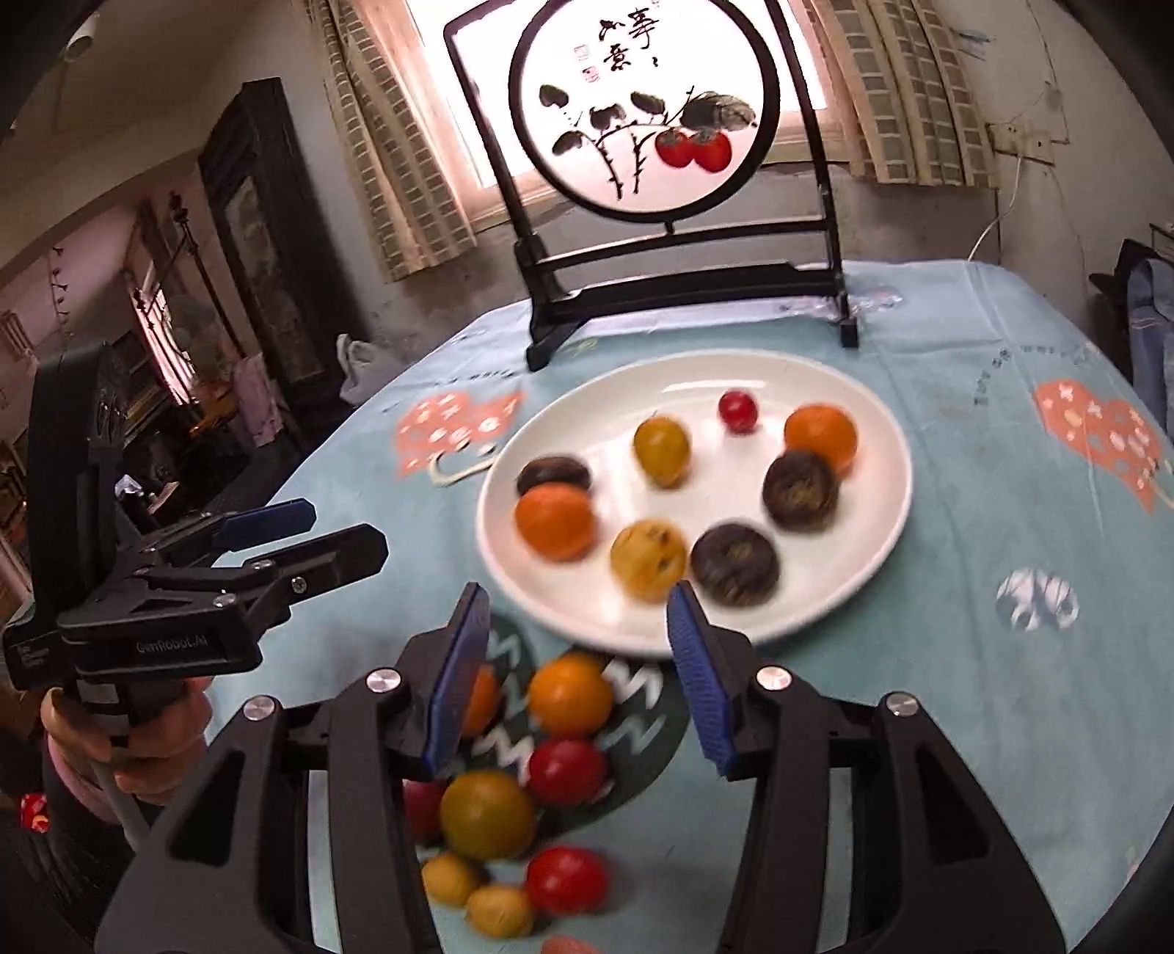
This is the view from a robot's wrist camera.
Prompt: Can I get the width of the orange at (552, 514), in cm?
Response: 4.3 cm

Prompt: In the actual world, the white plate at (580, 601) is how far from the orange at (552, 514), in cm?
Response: 4.8 cm

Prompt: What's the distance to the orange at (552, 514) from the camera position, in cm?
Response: 23.7 cm

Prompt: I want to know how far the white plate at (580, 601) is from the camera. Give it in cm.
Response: 22.4 cm

